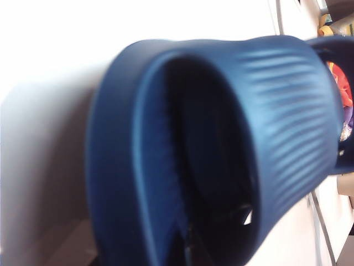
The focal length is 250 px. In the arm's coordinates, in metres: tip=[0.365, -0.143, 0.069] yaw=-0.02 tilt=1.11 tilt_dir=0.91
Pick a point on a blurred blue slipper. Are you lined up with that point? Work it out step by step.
Blurred blue slipper: at (287, 111)
Spot straight below the gripper: (157, 234)
Error right in the picture ≈ 0.027 m
Error up in the picture ≈ 0.049 m
Picture right, in the arm's axes = (cos(yaw), sin(yaw)) = (cos(-0.02), sin(-0.02)) = (1.000, -0.020)
Picture up, in the arm's axes = (-sin(yaw), cos(yaw)) = (0.020, 1.000)
Move = error right × picture right + error up × picture up = 0.027 × (1.000, -0.020) + 0.049 × (0.020, 1.000) = (0.028, 0.048) m
Target = tip + move = (0.365, -0.143) + (0.028, 0.048) = (0.393, -0.095) m
Distance to move = √(0.028² + 0.048²) = 0.056 m
Lined up (within 0.02 m)? 0.056 ≥ 0.02, so no
